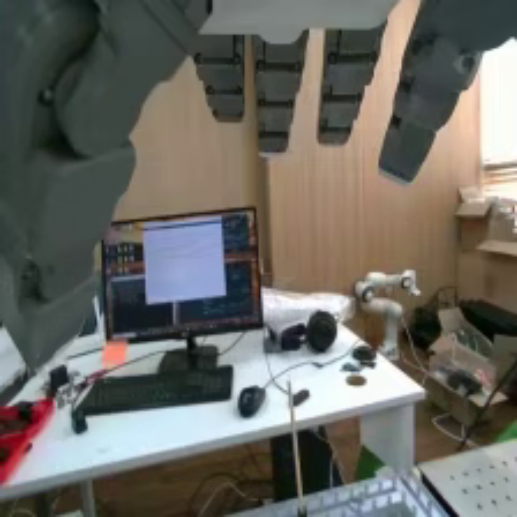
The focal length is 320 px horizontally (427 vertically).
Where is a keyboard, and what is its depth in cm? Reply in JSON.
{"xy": [107, 395], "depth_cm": 93.3}
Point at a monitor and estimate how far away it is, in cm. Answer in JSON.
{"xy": [176, 278], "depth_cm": 108.8}
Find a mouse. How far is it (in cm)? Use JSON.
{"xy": [252, 400], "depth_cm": 82.0}
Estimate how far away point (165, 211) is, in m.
2.633
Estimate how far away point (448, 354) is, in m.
2.169
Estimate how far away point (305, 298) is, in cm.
124.8
